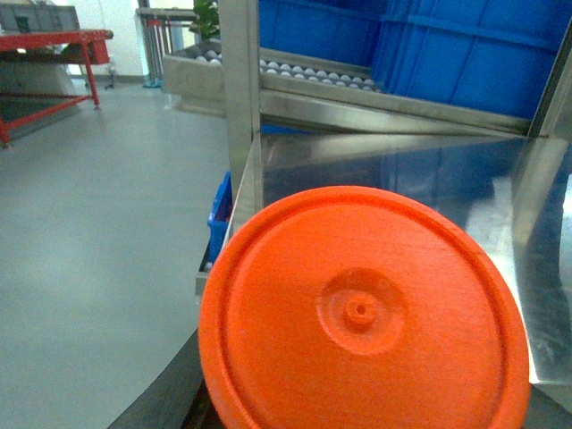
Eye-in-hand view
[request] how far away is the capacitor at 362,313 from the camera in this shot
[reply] About 66 mm from the camera.
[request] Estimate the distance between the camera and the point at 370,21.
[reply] Looks like 1115 mm.
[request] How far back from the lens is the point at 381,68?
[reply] Approximately 903 mm.
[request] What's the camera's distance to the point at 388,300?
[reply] Approximately 67 mm.
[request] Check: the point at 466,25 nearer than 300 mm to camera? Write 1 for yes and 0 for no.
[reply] 0
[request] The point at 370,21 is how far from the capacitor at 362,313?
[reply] Approximately 1250 mm.
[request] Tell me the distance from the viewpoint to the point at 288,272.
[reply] The point at 288,272 sits about 68 mm away.
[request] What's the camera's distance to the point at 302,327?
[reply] Close to 67 mm.
